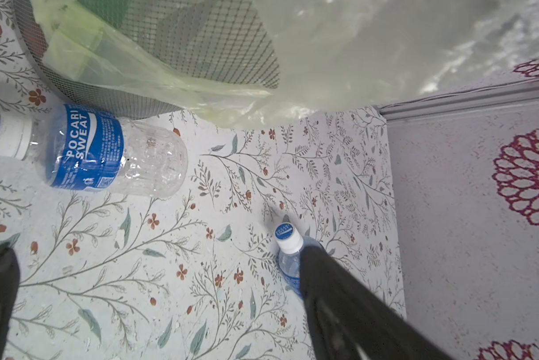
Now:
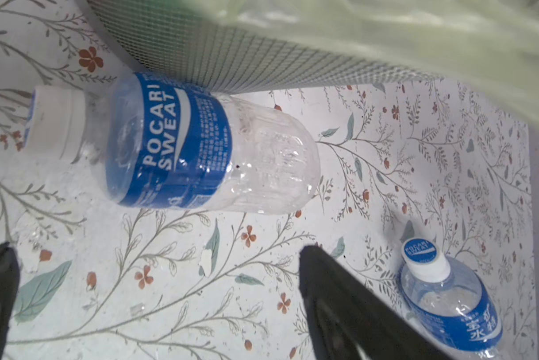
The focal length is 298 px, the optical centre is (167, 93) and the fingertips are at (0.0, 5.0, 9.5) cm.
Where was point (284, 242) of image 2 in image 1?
[181, 226]
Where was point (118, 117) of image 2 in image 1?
[52, 131]
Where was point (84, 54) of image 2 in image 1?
[32, 94]
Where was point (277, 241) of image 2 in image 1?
[176, 226]
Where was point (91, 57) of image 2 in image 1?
[37, 96]
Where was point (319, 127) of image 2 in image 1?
[209, 144]
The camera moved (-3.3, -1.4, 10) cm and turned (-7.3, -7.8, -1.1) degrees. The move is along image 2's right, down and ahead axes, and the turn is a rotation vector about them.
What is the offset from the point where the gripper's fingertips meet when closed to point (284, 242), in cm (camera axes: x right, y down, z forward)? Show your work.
In image 1: (181, 226)
Lens distortion: small
With the camera's turn undone = (181, 226) rotated by (7.3, 7.8, 1.1) degrees = (218, 185)
Shift in x = 218 − 284 = -66 px
Pixels from centre = 218 − 167 = 51 px
Depth = (focal length × move right − pixels from centre × move ahead) / shift = (298 × (-3.3) − 51 × 10) / (-66) = (-983.4 − 510) / (-66) = -1493.4 / (-66) = 22.6 cm
Right of the camera ≈ 8.9 cm
Down from the camera ≈ 10.6 cm
From the fingertips = (right, down, depth) − fingertips = (8.9, 10.6, 22.6) − (0.0, 5.0, 9.5) = (8.9, 5.6, 13.1) cm
Would the fingertips close on that exact spot? no
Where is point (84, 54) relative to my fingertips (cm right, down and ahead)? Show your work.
In image 1: (32, 94)
Lens distortion: small
With the camera's turn undone = (32, 94) rotated by (7.3, 7.8, 1.1) degrees = (78, 55)
Shift in x = 78 − 84 = -6 px, too small to triangulate
Depth ≈ 17.3 cm
Right of the camera ≈ -4.8 cm
Down from the camera ≈ -2.1 cm
From the fingertips = (right, down, depth) − fingertips = (-4.8, -2.1, 17.3) − (0.0, 5.0, 9.5) = (-4.8, -7.1, 7.8) cm
Would the fingertips close on that exact spot? no
